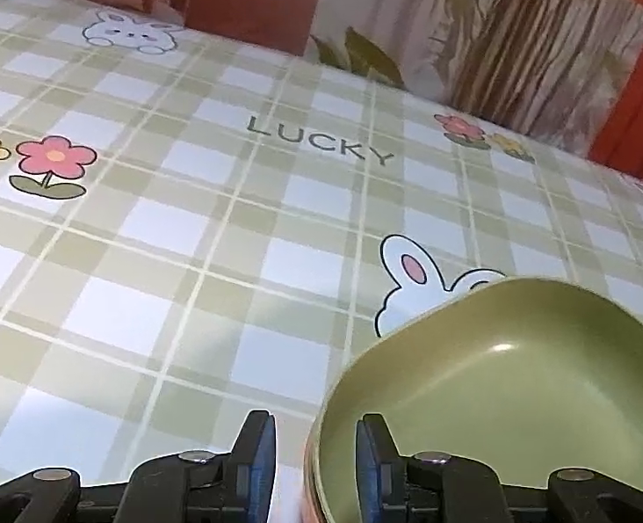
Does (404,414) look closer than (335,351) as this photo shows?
Yes

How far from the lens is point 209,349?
0.250m

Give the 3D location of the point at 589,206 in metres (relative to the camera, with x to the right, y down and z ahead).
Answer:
(0.198, -0.041, 0.457)

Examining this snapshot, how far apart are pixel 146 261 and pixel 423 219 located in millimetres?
164

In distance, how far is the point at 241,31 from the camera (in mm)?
570

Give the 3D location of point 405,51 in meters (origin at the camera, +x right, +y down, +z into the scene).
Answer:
(0.076, -0.189, 0.570)

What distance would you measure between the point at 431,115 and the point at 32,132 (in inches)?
11.76

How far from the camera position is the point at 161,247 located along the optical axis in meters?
0.288

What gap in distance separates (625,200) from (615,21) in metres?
0.165

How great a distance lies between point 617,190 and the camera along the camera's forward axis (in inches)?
19.70

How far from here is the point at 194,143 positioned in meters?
0.365

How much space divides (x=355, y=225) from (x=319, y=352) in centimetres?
9.7

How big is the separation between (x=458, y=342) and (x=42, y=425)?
144mm

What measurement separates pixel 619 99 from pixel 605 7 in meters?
0.092

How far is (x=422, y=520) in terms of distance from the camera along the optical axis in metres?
0.099

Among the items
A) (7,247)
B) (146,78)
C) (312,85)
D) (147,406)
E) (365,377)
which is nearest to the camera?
(365,377)

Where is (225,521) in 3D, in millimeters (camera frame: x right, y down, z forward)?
(-15, 40, 95)

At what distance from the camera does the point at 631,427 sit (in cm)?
21.6

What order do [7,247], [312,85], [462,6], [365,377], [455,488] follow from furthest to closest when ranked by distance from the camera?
[462,6]
[312,85]
[7,247]
[365,377]
[455,488]

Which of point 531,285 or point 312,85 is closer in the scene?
point 531,285

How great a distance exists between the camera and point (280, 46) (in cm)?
57.7

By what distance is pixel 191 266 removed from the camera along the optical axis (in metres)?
0.284

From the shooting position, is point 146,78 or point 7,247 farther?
point 146,78
